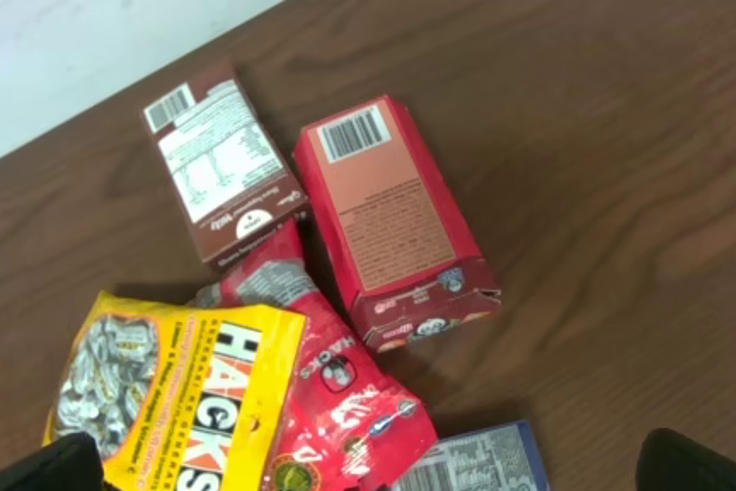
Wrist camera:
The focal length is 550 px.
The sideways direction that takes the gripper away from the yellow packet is right.
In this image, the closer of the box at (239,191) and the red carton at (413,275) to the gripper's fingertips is the red carton.
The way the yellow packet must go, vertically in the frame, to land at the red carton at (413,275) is up.
